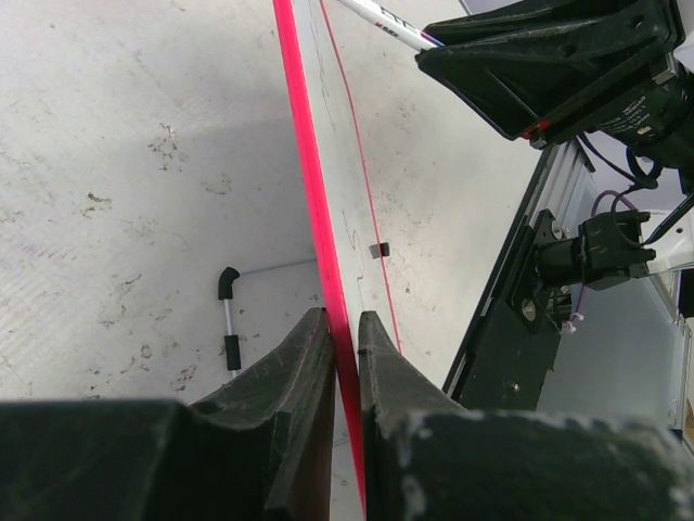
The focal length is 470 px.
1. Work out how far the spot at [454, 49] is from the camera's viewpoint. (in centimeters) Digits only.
26.5
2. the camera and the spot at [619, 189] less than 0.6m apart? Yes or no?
no
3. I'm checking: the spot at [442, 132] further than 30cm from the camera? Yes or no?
yes
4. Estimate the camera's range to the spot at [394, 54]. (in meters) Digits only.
0.557
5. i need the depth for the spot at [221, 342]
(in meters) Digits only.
0.356
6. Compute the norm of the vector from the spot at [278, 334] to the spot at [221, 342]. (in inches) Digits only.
1.9
